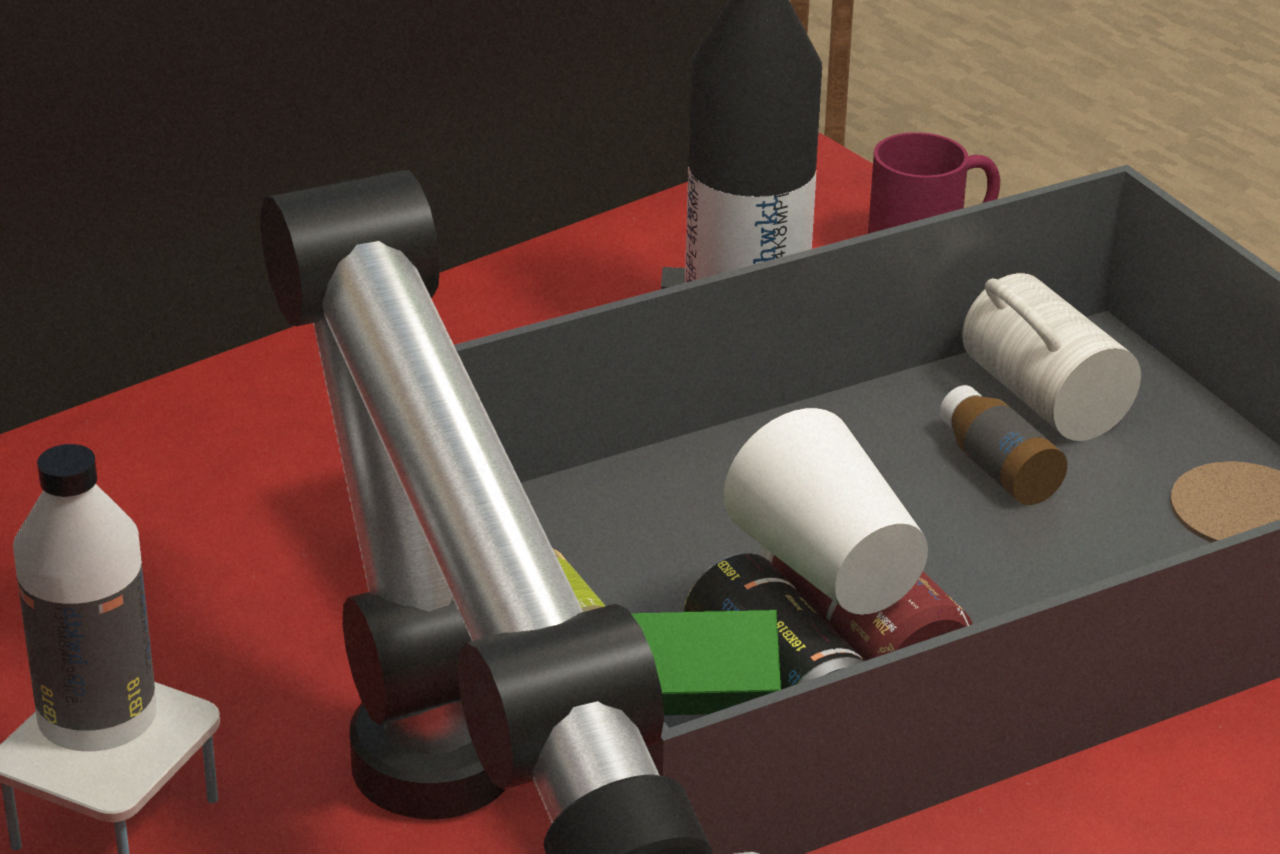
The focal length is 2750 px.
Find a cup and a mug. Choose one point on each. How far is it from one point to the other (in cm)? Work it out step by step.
Cup: pixel (825, 511), depth: about 157.7 cm
Mug: pixel (1051, 356), depth: about 186.1 cm
Gap across the image: about 19.7 cm
Depth gap = 186.1 - 157.7 = 28.4 cm
Straight-line distance = sqrt(gap across the image^2 + depth gap^2) = sqrt(19.7^2 + 28.4^2) = 34.6 cm
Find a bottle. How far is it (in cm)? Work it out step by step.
Pixel: (1004, 445)
Edges: (980, 466), (1022, 418)
Apparent size = sqrt((1022 - 980)^2 + (466 - 418)^2) = 64 px
Real size: about 4.2 cm
Distance = focal length * real size / apparent size = 2750 * 4.2 / 64 = 180.5 cm
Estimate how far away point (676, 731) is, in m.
1.447
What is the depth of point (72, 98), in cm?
194.2
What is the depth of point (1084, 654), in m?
1.577
